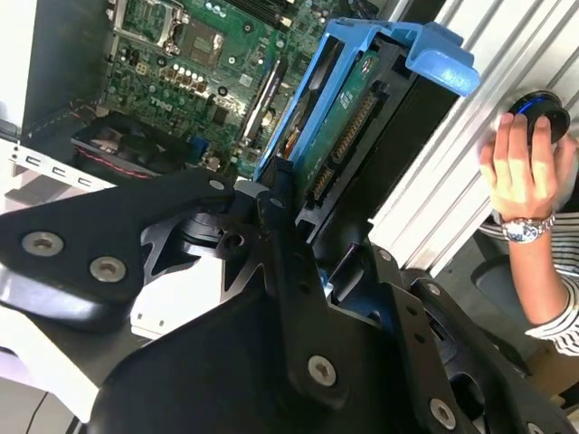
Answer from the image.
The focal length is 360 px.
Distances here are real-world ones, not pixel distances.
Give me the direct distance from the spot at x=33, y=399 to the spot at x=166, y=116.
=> About 143.7 centimeters.
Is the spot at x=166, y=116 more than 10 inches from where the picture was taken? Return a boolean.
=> True
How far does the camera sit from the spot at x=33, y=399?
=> It's about 132.0 centimeters away.
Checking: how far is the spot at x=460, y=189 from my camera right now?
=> The depth is 50.9 centimeters.
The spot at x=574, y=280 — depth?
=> 63.1 centimeters from the camera.
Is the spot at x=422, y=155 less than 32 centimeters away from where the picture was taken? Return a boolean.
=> False
